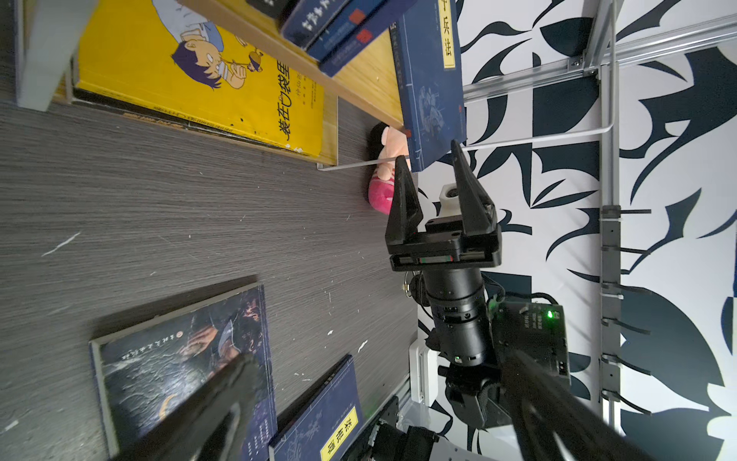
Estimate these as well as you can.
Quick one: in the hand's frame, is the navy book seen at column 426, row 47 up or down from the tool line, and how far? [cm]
The up/down offset of the navy book seen at column 426, row 47 from the tool axis, in the tool frame, is 11.3 centimetres up.
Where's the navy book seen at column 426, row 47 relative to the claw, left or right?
To line up with the navy book seen at column 426, row 47, the gripper must shift right.
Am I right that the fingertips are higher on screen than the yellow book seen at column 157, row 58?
No.
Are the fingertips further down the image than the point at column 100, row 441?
No.
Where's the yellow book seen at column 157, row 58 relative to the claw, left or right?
To line up with the yellow book seen at column 157, row 58, the gripper must shift left.
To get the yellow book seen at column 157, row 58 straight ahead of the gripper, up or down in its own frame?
In the gripper's frame, pointing straight at the yellow book seen at column 157, row 58 requires the gripper to move up.
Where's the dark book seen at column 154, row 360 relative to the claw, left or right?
To line up with the dark book seen at column 154, row 360, the gripper must shift left.
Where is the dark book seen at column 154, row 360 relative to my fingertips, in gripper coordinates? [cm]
Using the gripper's own axes, the move from the fingertips to the dark book seen at column 154, row 360 is 19.5 centimetres to the left, 11.8 centimetres down and 9.2 centimetres forward.
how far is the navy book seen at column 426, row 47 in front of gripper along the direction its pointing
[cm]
The navy book seen at column 426, row 47 lies ahead of the gripper tips, along the gripper axis, by 20.2 centimetres.
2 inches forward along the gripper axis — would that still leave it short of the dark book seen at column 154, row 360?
yes
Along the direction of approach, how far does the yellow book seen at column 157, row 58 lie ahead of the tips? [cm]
To be level with the yellow book seen at column 157, row 58, the gripper must still advance 16.1 centimetres.
